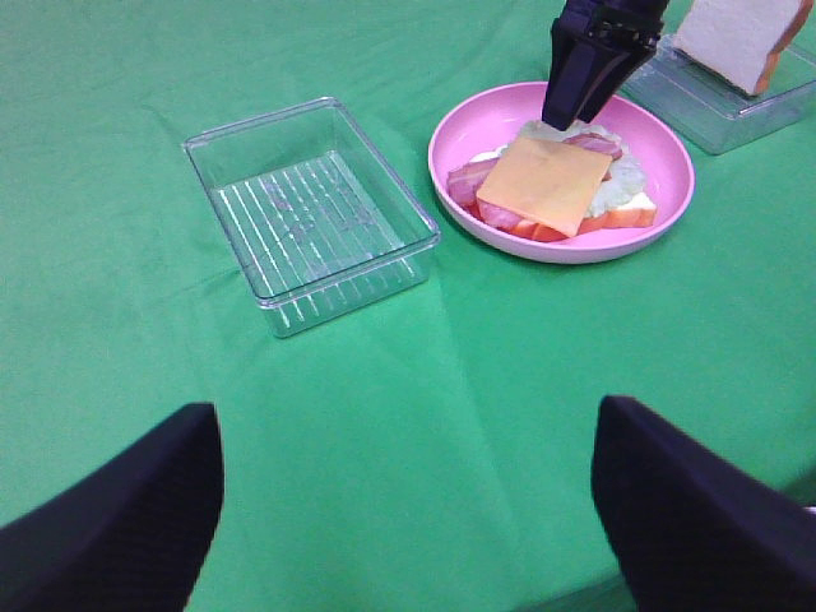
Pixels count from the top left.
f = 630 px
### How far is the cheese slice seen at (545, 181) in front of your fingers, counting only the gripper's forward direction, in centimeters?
around 38.4 centimeters

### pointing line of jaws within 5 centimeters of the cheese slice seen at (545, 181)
no

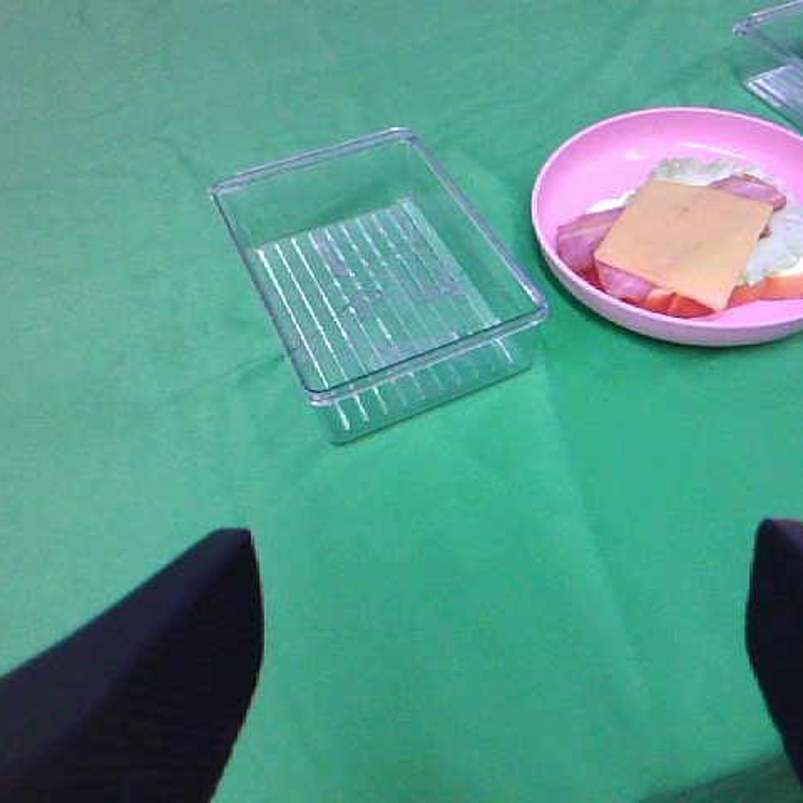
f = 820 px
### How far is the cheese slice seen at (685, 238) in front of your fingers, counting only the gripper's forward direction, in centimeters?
around 38.4 centimeters

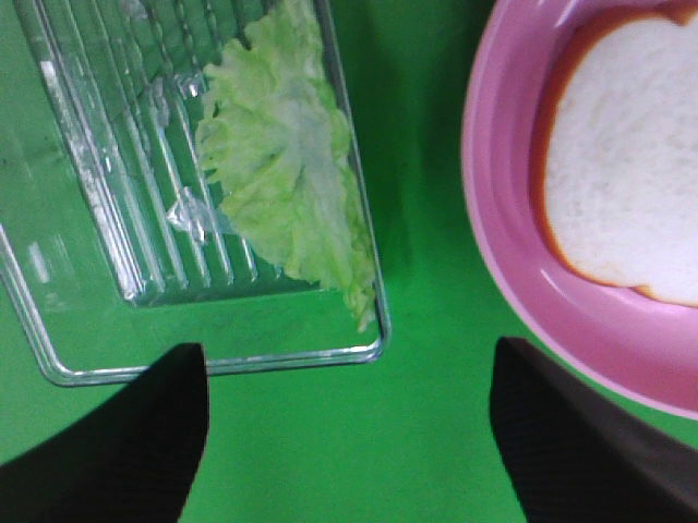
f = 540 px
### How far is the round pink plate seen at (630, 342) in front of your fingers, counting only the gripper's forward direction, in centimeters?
around 7.6 centimeters

